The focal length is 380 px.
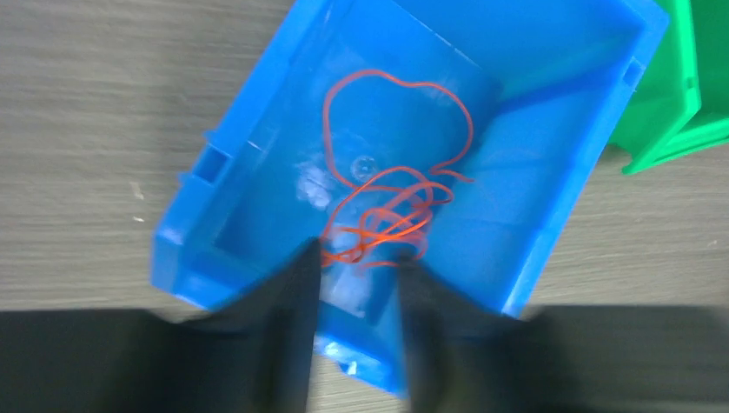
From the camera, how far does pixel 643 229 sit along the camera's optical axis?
1.074 ft

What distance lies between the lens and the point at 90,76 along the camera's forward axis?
22.0 cm

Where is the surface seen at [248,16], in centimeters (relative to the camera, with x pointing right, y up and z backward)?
(-7.4, 12.1, -23.9)

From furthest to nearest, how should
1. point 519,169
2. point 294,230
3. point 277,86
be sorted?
point 294,230
point 519,169
point 277,86

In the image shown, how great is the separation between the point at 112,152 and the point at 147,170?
0.071ft

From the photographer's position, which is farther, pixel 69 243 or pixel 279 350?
pixel 69 243

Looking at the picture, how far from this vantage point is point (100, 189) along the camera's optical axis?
0.734 feet

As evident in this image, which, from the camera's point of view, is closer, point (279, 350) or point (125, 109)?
point (279, 350)

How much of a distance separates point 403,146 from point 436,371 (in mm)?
214

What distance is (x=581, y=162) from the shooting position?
0.570 feet

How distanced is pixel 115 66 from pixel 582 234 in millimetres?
359

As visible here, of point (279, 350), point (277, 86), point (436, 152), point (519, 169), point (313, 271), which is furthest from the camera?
point (436, 152)

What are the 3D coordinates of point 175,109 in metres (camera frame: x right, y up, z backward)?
(-0.117, 0.060, -0.232)

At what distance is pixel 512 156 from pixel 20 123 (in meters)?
0.285

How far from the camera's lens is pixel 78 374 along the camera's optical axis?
31mm

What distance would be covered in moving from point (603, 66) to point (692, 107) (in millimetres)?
91

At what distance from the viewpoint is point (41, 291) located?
21.9cm

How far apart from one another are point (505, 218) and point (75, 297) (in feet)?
0.832

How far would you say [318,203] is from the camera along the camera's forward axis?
0.253 metres

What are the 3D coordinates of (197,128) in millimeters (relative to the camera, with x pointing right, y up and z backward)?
(-105, 49, -235)

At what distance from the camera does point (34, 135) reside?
0.214 metres

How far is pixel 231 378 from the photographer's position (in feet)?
0.181

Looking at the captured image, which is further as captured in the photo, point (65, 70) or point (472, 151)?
point (472, 151)
